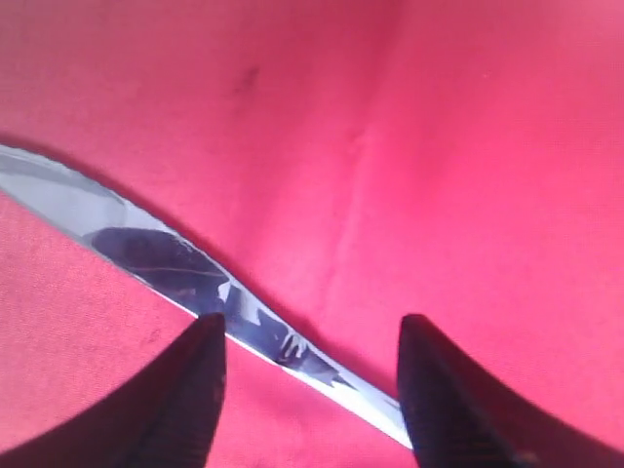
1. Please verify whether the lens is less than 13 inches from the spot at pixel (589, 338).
yes
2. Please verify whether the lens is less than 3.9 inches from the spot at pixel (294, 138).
no
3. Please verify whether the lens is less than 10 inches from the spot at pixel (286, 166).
yes
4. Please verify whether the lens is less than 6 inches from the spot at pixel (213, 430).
yes
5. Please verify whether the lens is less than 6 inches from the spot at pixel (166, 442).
yes
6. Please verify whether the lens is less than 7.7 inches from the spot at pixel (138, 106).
yes
